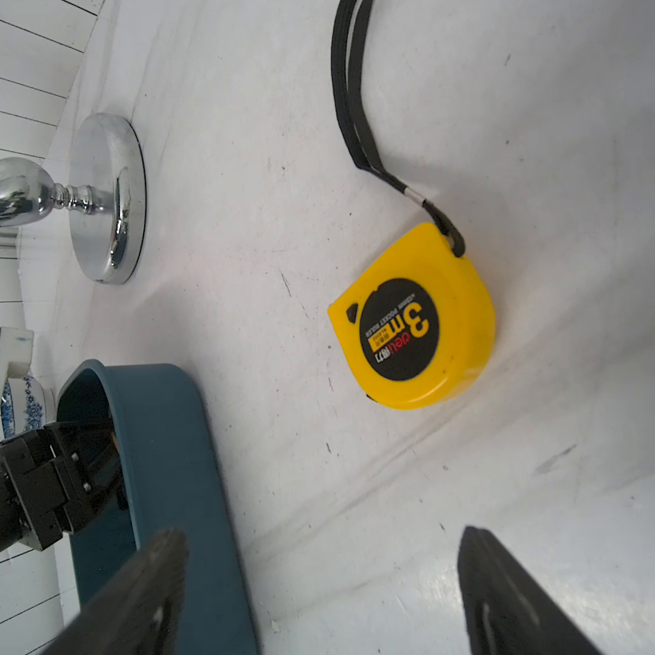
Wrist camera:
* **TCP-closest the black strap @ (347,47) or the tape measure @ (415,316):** the tape measure
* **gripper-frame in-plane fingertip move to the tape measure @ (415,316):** 31 mm right, then 27 mm up
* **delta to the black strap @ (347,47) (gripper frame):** 9 mm right, then 111 mm up, then 151 mm forward
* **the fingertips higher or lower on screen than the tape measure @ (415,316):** lower
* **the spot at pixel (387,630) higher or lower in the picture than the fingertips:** lower
